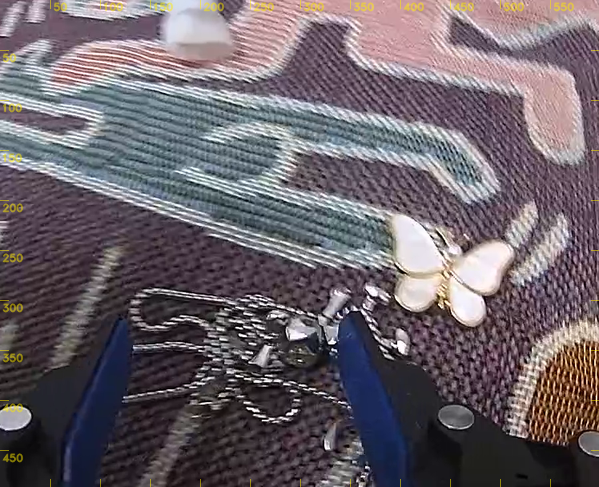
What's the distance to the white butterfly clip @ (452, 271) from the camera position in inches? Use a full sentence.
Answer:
The range from the camera to the white butterfly clip @ (452, 271) is 5.7 inches.
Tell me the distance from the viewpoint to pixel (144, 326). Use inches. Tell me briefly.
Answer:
Pixel (144, 326) appears at a camera distance of 5.5 inches.
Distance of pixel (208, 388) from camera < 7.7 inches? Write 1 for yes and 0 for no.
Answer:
1
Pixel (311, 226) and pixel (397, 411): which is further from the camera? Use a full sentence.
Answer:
Between pixel (311, 226) and pixel (397, 411), the one lying at greater depth is pixel (311, 226).
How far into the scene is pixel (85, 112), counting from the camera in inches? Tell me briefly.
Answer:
The range from the camera to pixel (85, 112) is 7.2 inches.
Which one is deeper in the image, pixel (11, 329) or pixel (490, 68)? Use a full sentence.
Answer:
Between pixel (490, 68) and pixel (11, 329), the one lying at greater depth is pixel (490, 68).
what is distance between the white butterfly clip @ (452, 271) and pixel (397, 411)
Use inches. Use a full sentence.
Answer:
A straight line from the white butterfly clip @ (452, 271) to pixel (397, 411) would be 2.8 inches long.
